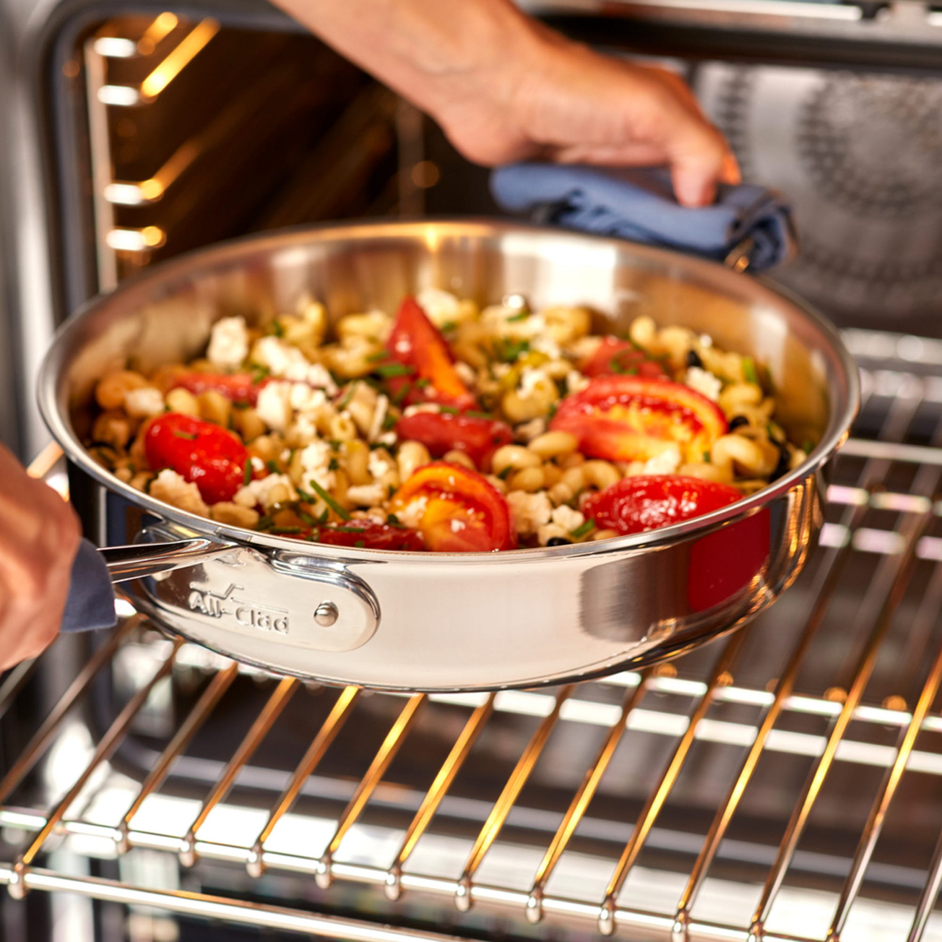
The crumbled feta cheese at x=265, y=491 — depth?
Around 27 inches.
Sanity check: how long is the folded blue cloth at x=649, y=208 really?
Around 5 inches.
I'm trying to tell which is farther from the camera, the stainless steel pan or the red tomato wedge at x=639, y=419.
The red tomato wedge.
If I set the crumbled feta cheese at x=265, y=491 beside the red tomato wedge at x=639, y=419, which one is bigger?
The red tomato wedge.
